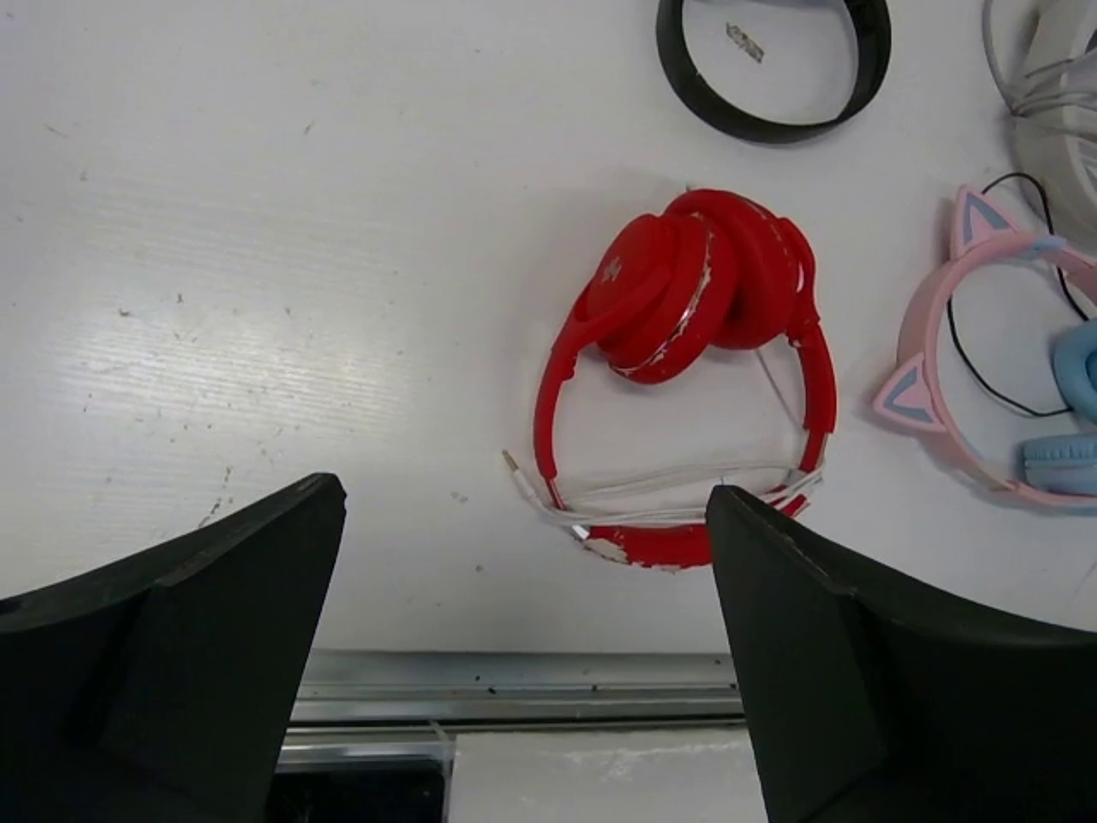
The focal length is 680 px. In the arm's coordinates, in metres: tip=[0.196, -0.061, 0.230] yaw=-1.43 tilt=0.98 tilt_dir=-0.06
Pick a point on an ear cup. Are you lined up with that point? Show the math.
Ear cup: pixel (760, 316)
Going straight down, the gripper lands at: (418, 475)
Error right in the image ≈ 0.165 m
Error up in the image ≈ 0.084 m
Image right, in the arm's axes = (cos(yaw), sin(yaw)) = (cos(-1.43), sin(-1.43)) = (0.140, -0.990)
Image up, in the arm's axes = (-sin(yaw), cos(yaw)) = (0.990, 0.140)
Move = error right * image right + error up * image up = 0.165 * (0.140, -0.990) + 0.084 * (0.990, 0.140) = (0.106, -0.152) m
Goal = tip + move = (0.196, -0.061) + (0.106, -0.152) = (0.302, -0.213) m
Distance to move = sqrt(0.106^2 + (-0.152)^2) = 0.185 m
Lined up (within 0.02 m)? 0.185 >= 0.02, so no
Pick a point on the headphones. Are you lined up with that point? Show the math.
Headphones: pixel (1056, 463)
Going straight down, the gripper lands at: (418, 475)
Error right in the image ≈ 0.403 m
Error up in the image ≈ 0.009 m
Image right, in the arm's axes = (cos(yaw), sin(yaw)) = (cos(-1.43), sin(-1.43)) = (0.140, -0.990)
Image up, in the arm's axes = (-sin(yaw), cos(yaw)) = (0.990, 0.140)
Move = error right * image right + error up * image up = 0.403 * (0.140, -0.990) + 0.009 * (0.990, 0.140) = (0.065, -0.398) m
Goal = tip + move = (0.196, -0.061) + (0.065, -0.398) = (0.261, -0.459) m
Distance to move = sqrt(0.065^2 + (-0.398)^2) = 0.403 m
Lined up (within 0.02 m)? 0.403 >= 0.02, so no
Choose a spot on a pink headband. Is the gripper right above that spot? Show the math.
Pink headband: pixel (909, 402)
Going straight down, the gripper lands at: (418, 475)
Error right in the image ≈ 0.300 m
Error up in the image ≈ 0.047 m
Image right, in the arm's axes = (cos(yaw), sin(yaw)) = (cos(-1.43), sin(-1.43)) = (0.140, -0.990)
Image up, in the arm's axes = (-sin(yaw), cos(yaw)) = (0.990, 0.140)
Move = error right * image right + error up * image up = 0.300 * (0.140, -0.990) + 0.047 * (0.990, 0.140) = (0.089, -0.290) m
Goal = tip + move = (0.196, -0.061) + (0.089, -0.290) = (0.285, -0.351) m
Distance to move = sqrt(0.089^2 + (-0.290)^2) = 0.303 m
Lined up (within 0.02 m)? 0.303 >= 0.02, so no
